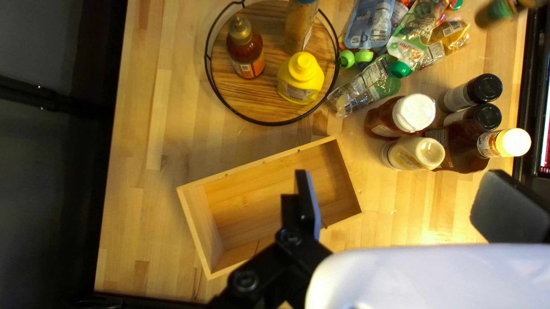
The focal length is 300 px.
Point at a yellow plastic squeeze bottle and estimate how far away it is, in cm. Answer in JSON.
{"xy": [300, 76], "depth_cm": 41.3}
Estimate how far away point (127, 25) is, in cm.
58.5
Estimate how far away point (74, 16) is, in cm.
67.2
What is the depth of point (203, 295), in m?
0.571
